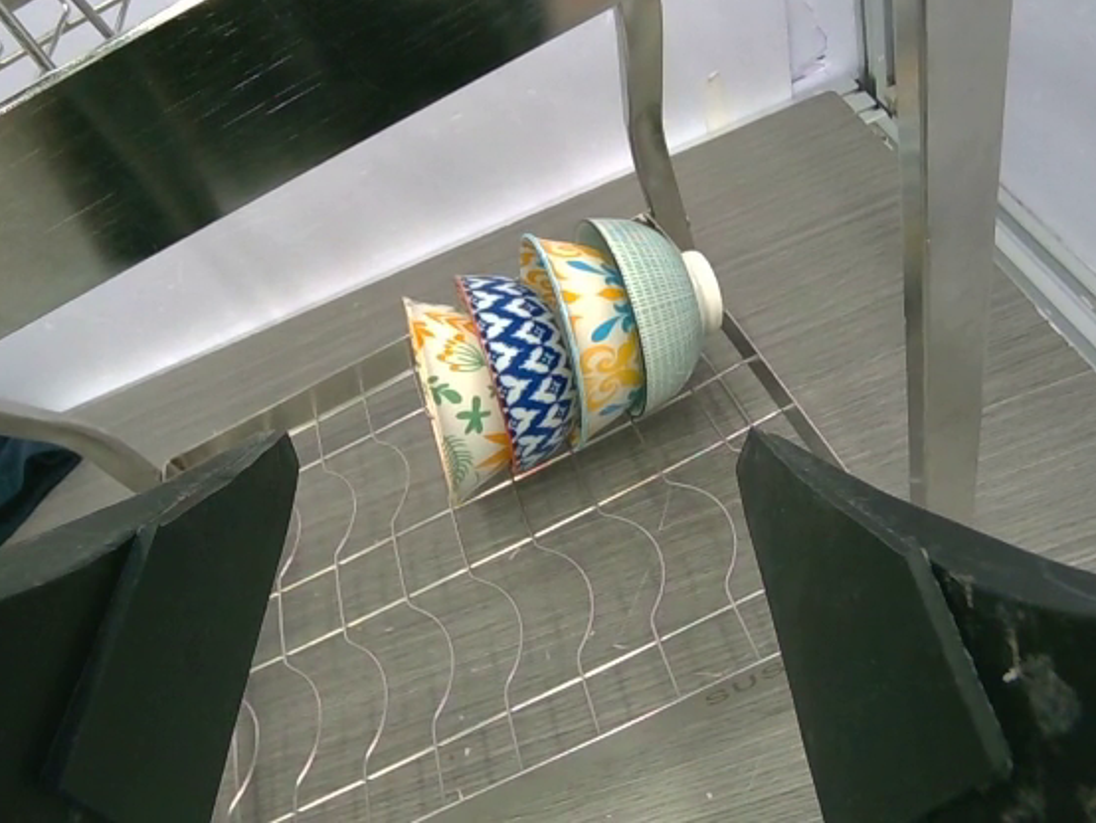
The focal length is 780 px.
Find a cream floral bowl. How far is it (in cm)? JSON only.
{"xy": [459, 396], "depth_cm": 38.2}
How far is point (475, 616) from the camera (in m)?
0.445
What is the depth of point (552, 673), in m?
0.407
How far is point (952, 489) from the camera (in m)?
0.259
